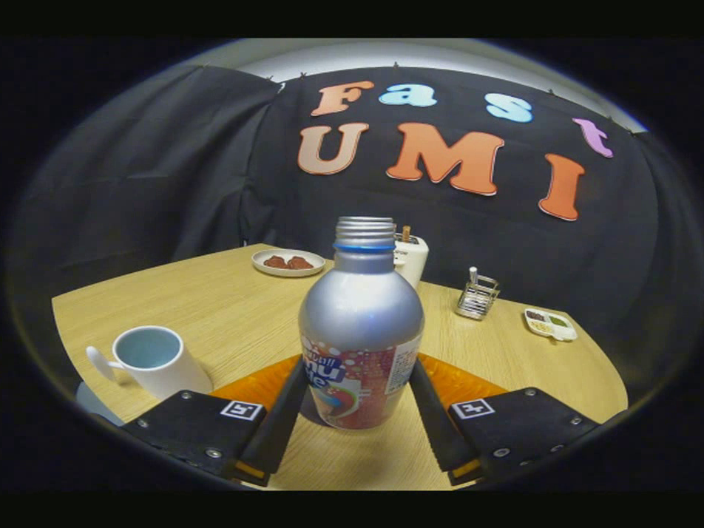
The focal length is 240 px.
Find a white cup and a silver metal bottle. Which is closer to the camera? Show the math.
White cup: at (157, 361), depth ≈ 16.9 cm
Silver metal bottle: at (360, 324), depth ≈ 9.3 cm
Comparison: 9.3 < 16.9
Closer to the camera: silver metal bottle
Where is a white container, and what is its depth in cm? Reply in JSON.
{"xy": [413, 257], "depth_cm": 50.2}
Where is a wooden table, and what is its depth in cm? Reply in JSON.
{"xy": [227, 294], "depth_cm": 43.2}
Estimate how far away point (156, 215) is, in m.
0.677
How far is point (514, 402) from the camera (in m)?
0.064
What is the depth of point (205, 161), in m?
0.731
